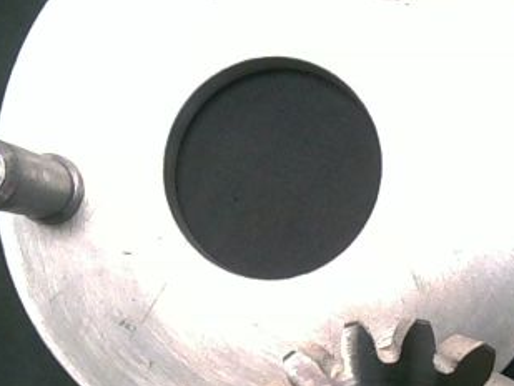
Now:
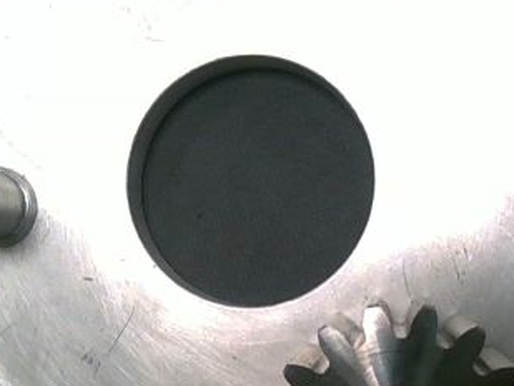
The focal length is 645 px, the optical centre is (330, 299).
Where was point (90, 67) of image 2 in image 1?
[135, 71]
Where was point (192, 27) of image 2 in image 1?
[224, 32]
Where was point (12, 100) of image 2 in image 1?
[68, 103]
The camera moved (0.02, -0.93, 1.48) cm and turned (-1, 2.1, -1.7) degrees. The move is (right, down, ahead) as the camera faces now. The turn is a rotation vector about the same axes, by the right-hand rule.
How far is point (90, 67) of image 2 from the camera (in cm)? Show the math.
Same point in image 1: (135, 71)
Lens distortion: small
Without the rotation = (135, 71) rotated by (1, -2.1, 1.7) degrees = (115, 49)
Disparity in x = 115 − 90 = 25 px
Pixels from centre = 115 − 330 = -215 px
Depth = (focal length × move right − pixels from centre × move ahead) ÷ disparity = (645 × 0.02 − (-215) × 1.48) ÷ 25 = (12.9 − (-318.2)) ÷ 25 = 331.1 ÷ 25 = 13.2 cm
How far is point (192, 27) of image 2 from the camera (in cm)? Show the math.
Same point in image 1: (224, 32)
Lens distortion: small
Without the rotation = (224, 32) rotated by (1, -2.1, 1.7) degrees = (207, 13)
Disparity in x = 207 − 192 = 15 px
Pixels from centre = 207 − 330 = -123 px
Depth = (focal length × move right − pixels from centre × move ahead) ÷ disparity = (645 × 0.02 − (-123) × 1.48) ÷ 15 = (12.9 − (-182.04)) ÷ 15 = 194.94 ÷ 15 = 13.0 cm
